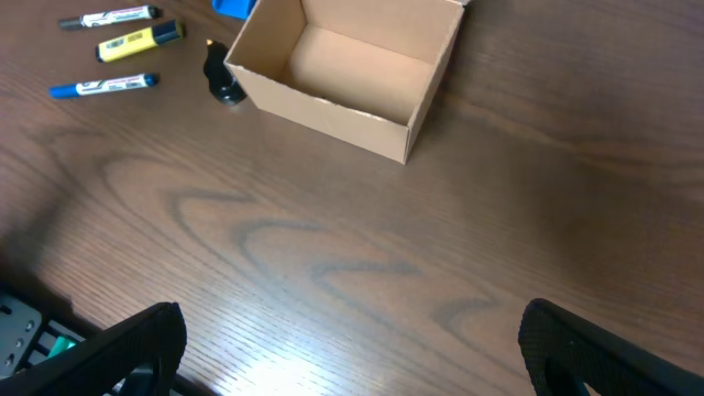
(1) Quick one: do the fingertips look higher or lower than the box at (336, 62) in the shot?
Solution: Lower.
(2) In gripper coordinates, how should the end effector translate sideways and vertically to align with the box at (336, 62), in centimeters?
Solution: Left: 1.9 cm, then up: 4.0 cm.
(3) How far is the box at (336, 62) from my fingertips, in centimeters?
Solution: 40.0 cm.
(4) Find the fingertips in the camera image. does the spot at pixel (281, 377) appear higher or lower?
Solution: Lower.
